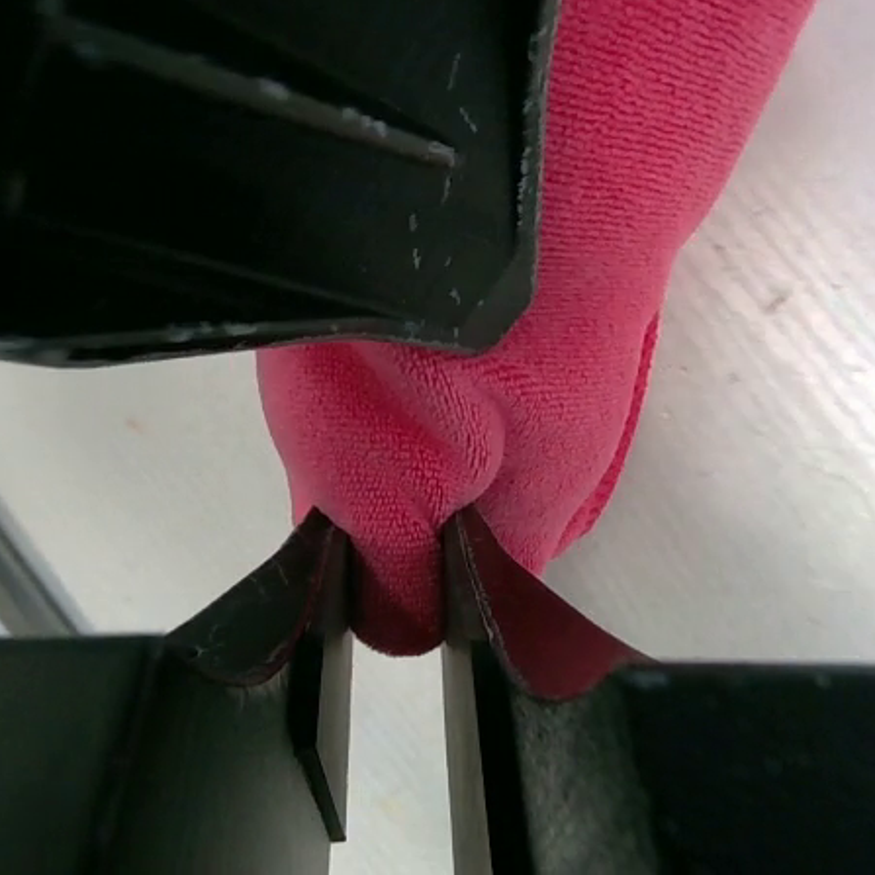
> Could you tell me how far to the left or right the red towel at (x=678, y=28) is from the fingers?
1.6 in to the right
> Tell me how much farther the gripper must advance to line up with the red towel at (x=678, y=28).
~1.2 in
